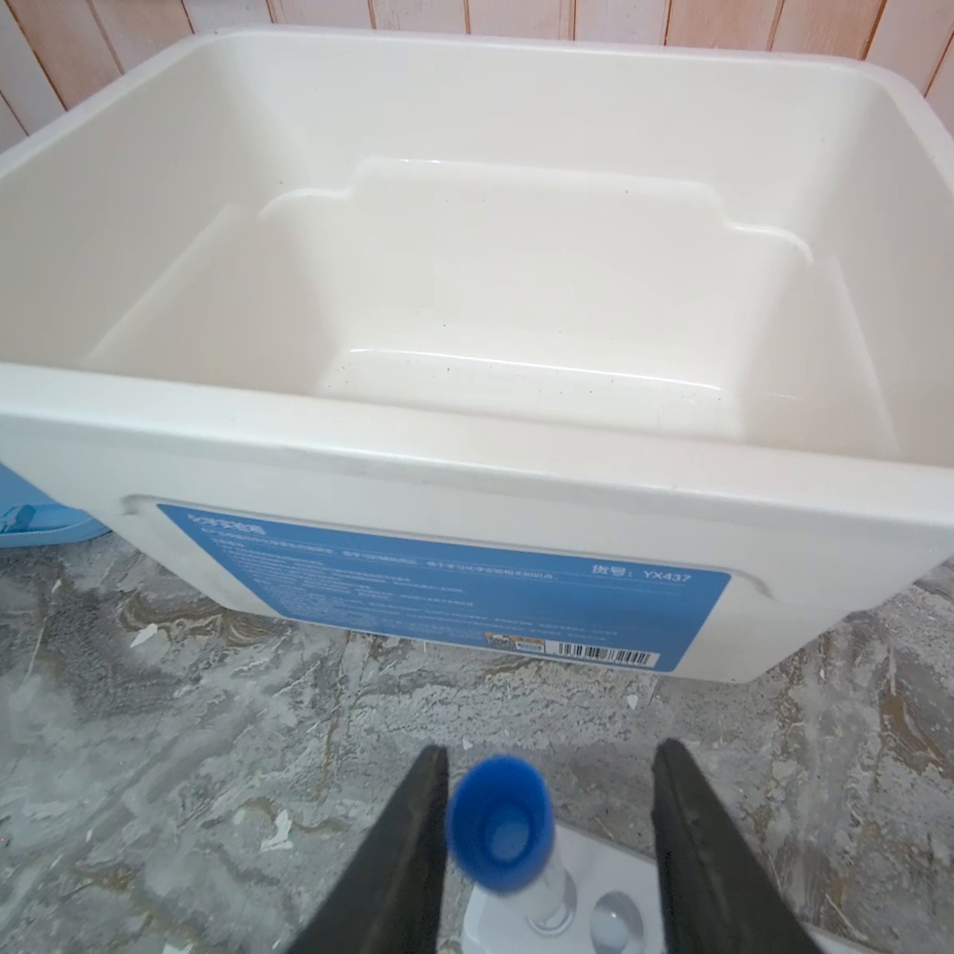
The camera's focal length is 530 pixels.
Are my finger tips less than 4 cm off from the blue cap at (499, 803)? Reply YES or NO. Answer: YES
